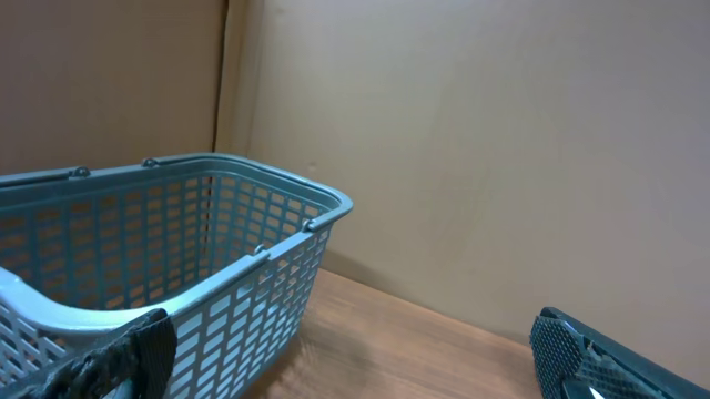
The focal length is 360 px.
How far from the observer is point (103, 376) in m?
0.07

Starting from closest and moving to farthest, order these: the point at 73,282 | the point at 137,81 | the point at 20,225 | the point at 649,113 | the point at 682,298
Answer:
the point at 20,225, the point at 73,282, the point at 137,81, the point at 649,113, the point at 682,298

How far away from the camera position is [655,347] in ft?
2.31

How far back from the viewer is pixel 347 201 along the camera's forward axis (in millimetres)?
571

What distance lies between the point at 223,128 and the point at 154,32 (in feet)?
0.94

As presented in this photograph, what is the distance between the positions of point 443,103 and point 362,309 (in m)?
0.46

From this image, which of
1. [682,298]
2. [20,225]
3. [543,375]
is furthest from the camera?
[682,298]

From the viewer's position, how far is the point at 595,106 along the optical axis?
630 millimetres

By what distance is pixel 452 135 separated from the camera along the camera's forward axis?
725 millimetres

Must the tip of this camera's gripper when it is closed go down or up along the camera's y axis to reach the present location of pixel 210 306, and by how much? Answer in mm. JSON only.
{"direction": "down", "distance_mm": 53}

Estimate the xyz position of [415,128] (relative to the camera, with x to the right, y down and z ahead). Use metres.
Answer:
(0.124, -0.150, 0.745)

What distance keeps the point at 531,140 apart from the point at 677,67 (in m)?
0.24

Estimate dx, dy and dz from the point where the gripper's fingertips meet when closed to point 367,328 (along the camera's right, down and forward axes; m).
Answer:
(0.026, 0.226, 0.632)

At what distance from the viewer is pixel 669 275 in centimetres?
66.2

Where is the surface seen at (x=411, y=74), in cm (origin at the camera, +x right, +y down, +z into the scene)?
(11.1, -25.2, 71.9)

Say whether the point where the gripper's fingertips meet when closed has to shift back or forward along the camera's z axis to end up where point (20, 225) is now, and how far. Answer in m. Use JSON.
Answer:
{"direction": "forward", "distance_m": 0.282}

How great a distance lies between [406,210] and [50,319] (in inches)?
25.90

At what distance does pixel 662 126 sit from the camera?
23.81 inches

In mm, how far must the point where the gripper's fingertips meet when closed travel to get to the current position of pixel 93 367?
56

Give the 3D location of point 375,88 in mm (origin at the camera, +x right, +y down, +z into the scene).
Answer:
(42, -234, 750)

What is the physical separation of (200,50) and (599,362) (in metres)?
0.78

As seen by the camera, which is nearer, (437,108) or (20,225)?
(20,225)

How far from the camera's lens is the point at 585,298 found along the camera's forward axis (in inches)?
28.47

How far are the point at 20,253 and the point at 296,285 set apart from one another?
0.30 meters

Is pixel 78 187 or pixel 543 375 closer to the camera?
pixel 543 375

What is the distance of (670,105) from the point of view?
0.59m

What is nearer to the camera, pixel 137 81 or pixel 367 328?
pixel 137 81
